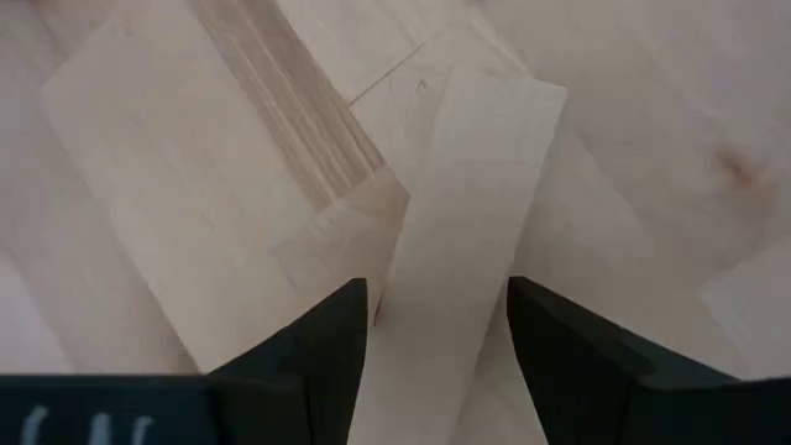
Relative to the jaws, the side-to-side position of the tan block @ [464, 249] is 0.9 cm to the right.
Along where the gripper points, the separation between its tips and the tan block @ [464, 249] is 0.8 cm.
